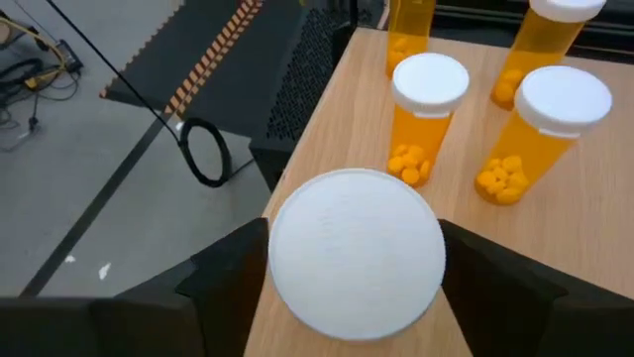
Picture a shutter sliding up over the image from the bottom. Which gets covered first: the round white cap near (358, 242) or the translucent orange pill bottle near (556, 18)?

The round white cap

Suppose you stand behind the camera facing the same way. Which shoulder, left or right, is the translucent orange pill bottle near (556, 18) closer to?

Right

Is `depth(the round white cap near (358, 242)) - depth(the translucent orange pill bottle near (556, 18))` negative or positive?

Negative

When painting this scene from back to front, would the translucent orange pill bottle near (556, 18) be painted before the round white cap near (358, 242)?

Yes

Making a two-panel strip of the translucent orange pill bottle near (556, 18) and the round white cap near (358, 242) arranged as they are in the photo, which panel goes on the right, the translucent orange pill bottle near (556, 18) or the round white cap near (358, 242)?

The translucent orange pill bottle

